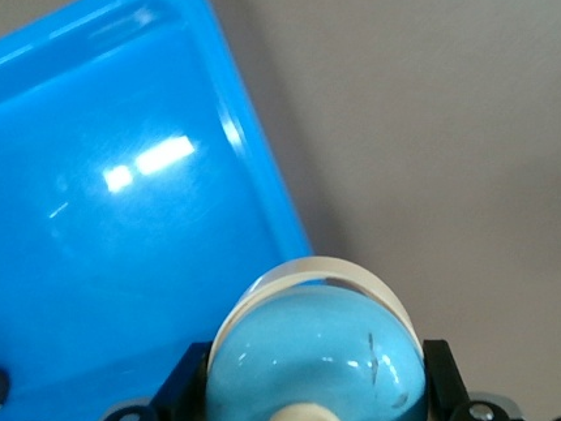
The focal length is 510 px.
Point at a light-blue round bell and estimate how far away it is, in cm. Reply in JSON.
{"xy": [318, 389], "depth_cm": 12.0}
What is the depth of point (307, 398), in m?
0.12
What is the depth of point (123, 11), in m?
0.28
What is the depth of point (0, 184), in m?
0.34
